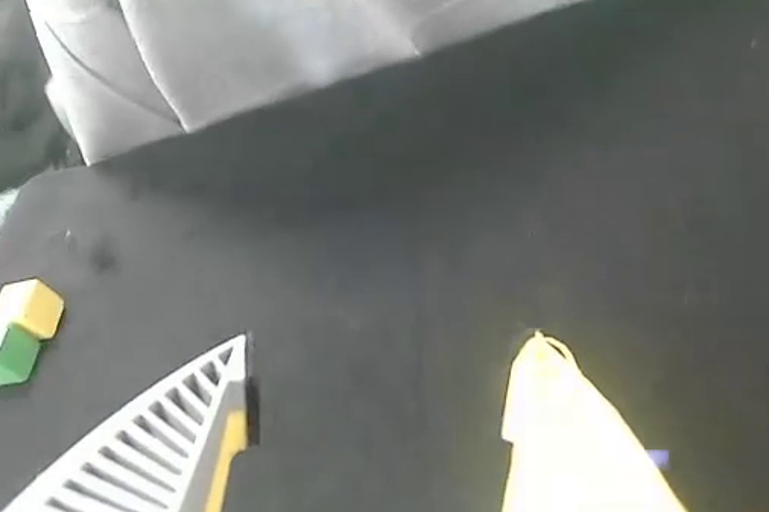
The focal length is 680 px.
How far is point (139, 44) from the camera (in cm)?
46.4
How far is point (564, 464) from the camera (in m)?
0.093
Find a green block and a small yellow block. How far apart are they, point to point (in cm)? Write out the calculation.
Green block: pixel (2, 353), depth ~ 46.2 cm
Small yellow block: pixel (28, 304), depth ~ 47.8 cm
Offset in the image plane ~ 3.3 cm
Depth offset = 47.8 - 46.2 = 1.6 cm
Total distance = sqrt(offset in the image plane**2 + depth offset**2) = sqrt(3.3**2 + 1.6**2) = 3.7 cm
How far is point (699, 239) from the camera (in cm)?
30.4
